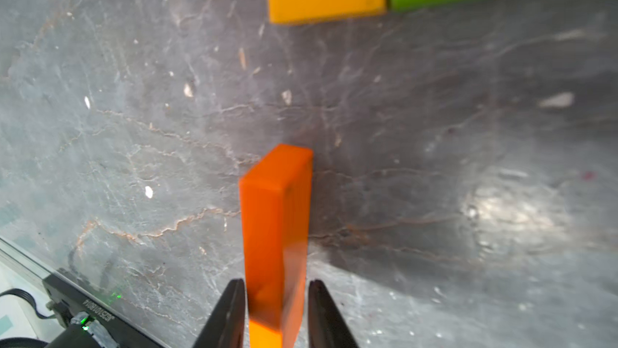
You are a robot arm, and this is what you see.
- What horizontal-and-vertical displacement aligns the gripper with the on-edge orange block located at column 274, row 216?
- 0.0 centimetres to the right and 4.0 centimetres up
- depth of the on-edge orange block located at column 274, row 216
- 7.2 centimetres
